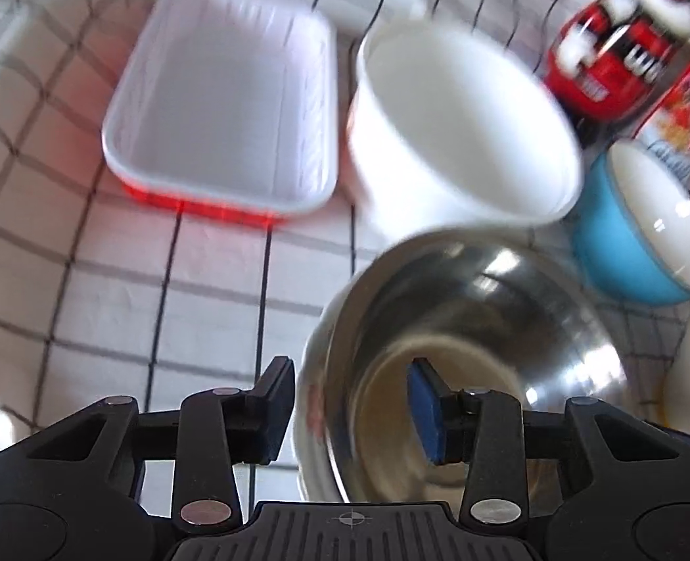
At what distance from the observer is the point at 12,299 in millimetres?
178

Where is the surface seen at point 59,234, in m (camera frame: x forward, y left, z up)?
(0.204, 0.135, 0.020)

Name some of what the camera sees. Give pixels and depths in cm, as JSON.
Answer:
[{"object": "bench", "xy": [20, 159], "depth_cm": 19.2}]

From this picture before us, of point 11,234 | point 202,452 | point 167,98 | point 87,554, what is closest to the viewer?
point 87,554

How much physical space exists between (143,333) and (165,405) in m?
0.034

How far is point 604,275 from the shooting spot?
324 millimetres

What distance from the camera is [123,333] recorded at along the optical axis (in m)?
0.202

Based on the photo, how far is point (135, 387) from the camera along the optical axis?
19.5cm

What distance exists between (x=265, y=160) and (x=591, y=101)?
292 mm

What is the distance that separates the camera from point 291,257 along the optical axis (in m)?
0.255

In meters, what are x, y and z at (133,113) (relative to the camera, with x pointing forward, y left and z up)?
(0.236, 0.114, 0.088)

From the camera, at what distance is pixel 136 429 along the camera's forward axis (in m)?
0.087

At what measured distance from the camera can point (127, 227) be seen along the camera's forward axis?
0.224 meters

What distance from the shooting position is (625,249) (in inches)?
11.46

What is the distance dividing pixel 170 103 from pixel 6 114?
0.343 feet

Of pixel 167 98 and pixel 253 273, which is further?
pixel 167 98

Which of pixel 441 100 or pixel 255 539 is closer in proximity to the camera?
pixel 255 539

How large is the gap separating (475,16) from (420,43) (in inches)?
6.04
